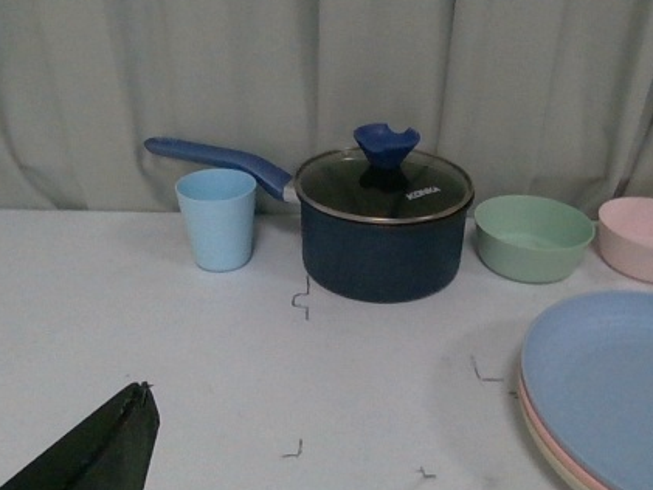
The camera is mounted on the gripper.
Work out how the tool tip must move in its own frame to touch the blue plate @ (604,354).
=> right 20.2 cm, down 24.2 cm, forward 30.9 cm
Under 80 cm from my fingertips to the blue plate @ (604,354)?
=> yes
